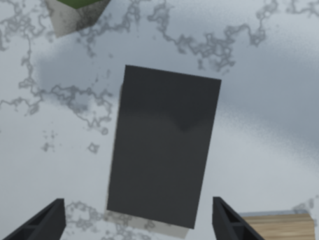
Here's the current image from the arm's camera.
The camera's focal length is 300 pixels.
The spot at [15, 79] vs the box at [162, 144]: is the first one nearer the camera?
Nope
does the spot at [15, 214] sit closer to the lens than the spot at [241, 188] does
Nope
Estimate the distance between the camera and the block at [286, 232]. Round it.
Roughly 11 inches
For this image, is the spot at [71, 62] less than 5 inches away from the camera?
Nope
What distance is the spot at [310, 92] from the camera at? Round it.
Roughly 11 inches
